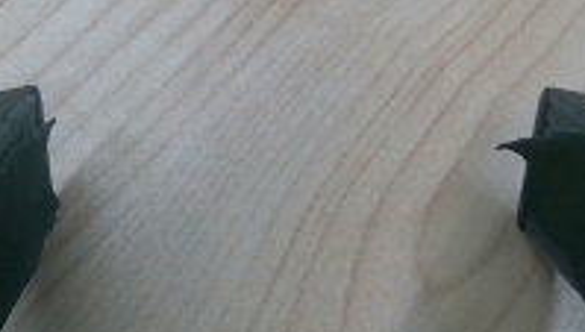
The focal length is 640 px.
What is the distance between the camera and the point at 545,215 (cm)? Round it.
9 centimeters.

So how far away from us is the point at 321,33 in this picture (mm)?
118 millimeters.

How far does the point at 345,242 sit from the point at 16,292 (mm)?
50 millimeters.

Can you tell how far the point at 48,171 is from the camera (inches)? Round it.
4 inches.

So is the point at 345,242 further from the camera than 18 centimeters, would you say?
No.

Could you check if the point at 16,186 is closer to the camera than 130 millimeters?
Yes.

